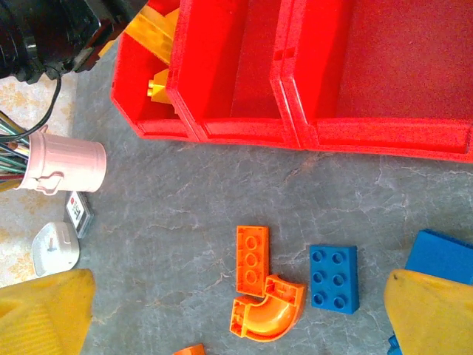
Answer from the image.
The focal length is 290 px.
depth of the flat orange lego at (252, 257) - 279 millimeters
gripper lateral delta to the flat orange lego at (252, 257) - Right 12 millimeters
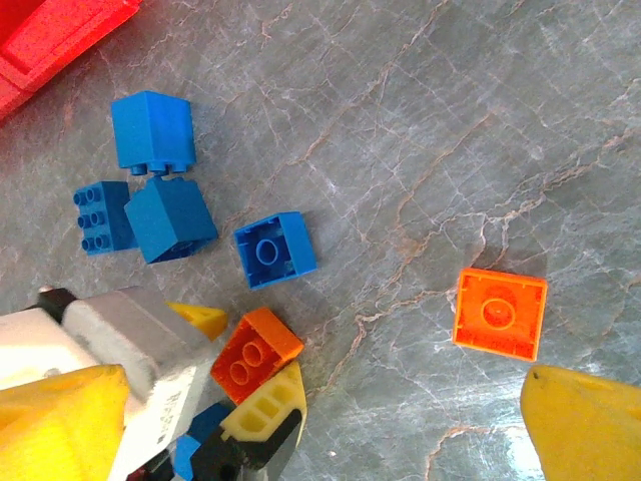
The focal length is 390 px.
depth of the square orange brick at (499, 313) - 158 millimeters
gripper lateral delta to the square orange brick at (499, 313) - Right 70 millimeters
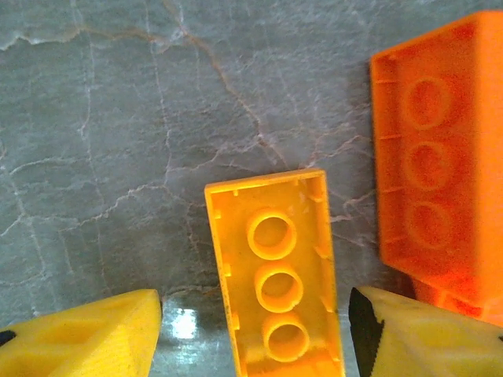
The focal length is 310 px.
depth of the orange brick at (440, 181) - 83 millimeters
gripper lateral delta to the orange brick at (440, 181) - Right 51 millimeters
